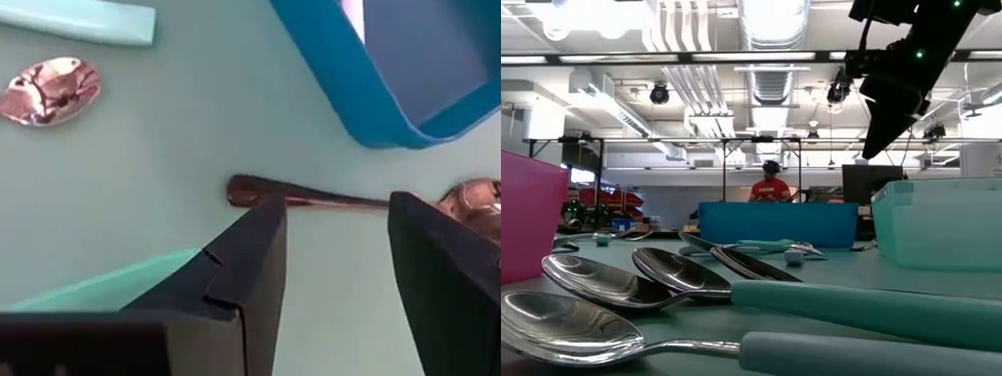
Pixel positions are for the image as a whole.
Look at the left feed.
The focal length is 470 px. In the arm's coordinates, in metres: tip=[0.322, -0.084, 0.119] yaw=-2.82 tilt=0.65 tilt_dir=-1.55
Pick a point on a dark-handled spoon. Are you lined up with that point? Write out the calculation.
Dark-handled spoon: pixel (477, 205)
Spot straight below the gripper: (272, 242)
Error right in the picture ≈ 0.108 m
Error up in the picture ≈ 0.020 m
Picture right, in the arm's axes = (cos(yaw), sin(yaw)) = (cos(-2.82), sin(-2.82)) = (-0.949, -0.316)
Picture up, in the arm's axes = (-sin(yaw), cos(yaw)) = (0.316, -0.949)
Move = error right × picture right + error up × picture up = 0.108 × (-0.949, -0.316) + 0.020 × (0.316, -0.949) = (-0.096, -0.053) m
New position = tip + move = (0.322, -0.084) + (-0.096, -0.053) = (0.226, -0.137) m
Distance to move = √((-0.096)² + (-0.053)²) = 0.110 m
Lined up (within 0.02 m)? 0.110 ≥ 0.02, so no
